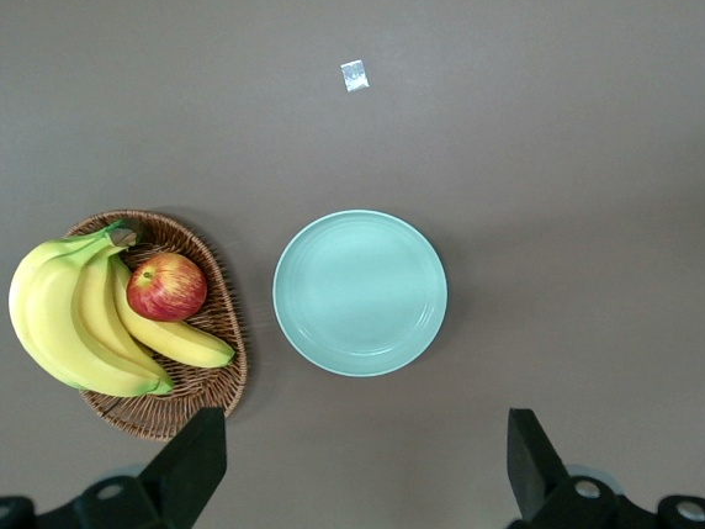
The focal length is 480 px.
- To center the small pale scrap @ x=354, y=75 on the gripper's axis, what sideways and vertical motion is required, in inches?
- 1.5 inches to the left and 8.2 inches up
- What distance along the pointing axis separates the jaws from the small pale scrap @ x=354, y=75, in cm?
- 37.6 centimeters
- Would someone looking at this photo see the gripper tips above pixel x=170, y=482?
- yes
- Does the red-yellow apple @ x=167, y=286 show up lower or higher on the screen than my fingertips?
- higher
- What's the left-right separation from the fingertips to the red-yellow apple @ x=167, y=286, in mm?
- 227 millimeters to the left
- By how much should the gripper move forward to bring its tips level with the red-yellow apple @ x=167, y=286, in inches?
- 12.7 inches
